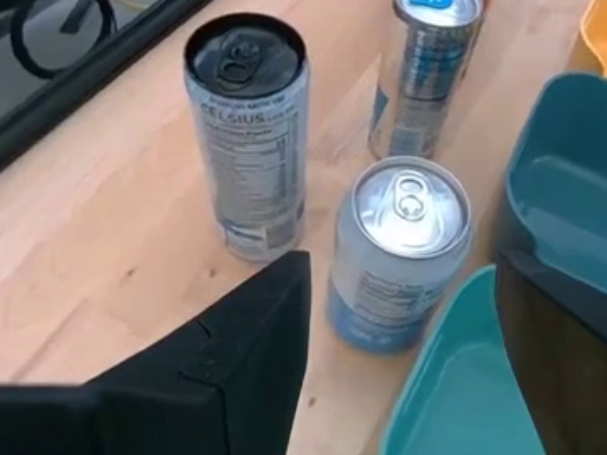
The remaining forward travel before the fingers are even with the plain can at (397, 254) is 116mm.
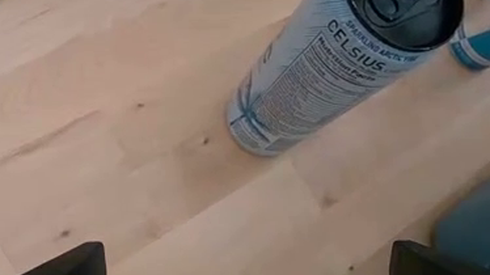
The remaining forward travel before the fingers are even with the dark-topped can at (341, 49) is 84mm.
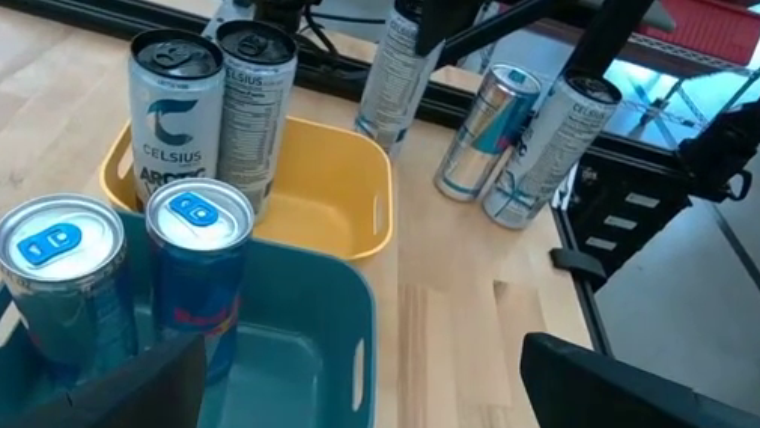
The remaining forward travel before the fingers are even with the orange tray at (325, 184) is 355mm.
